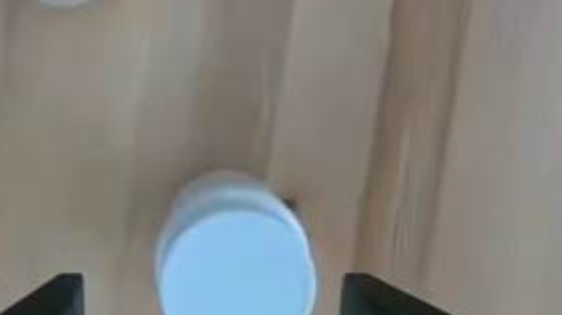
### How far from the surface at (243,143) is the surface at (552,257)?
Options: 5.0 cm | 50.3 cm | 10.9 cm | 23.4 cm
10.9 cm

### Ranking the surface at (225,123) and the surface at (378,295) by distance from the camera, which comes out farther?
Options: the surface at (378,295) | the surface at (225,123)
the surface at (225,123)

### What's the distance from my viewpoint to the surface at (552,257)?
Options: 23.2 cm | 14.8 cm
23.2 cm

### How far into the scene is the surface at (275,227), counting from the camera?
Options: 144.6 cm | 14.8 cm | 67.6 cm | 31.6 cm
14.8 cm

